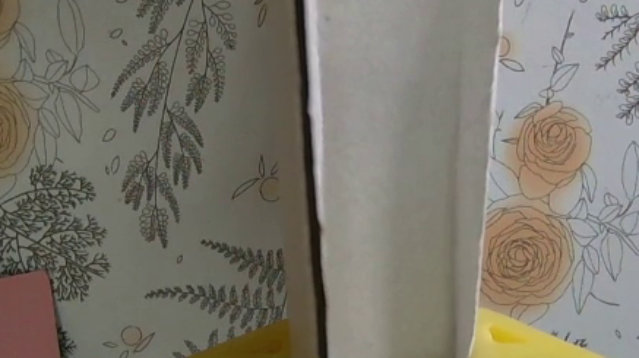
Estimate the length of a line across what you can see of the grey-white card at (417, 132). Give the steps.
Real size ≈ 2.0 cm
Endpoints: (312, 132), (490, 132)
Size in pixels = 490 - 312 = 178 px
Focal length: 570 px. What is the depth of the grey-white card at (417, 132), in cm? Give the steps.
Depth = focal length · real size / size in pixels = 570 · 2.0 / 178 = 6.4 cm
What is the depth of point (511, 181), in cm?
20.0
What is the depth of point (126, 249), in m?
0.199
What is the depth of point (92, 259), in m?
0.199
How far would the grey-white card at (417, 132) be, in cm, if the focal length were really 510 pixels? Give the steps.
Depth = focal length · real size / size in pixels = 510 · 2.0 / 178 = 5.7 cm
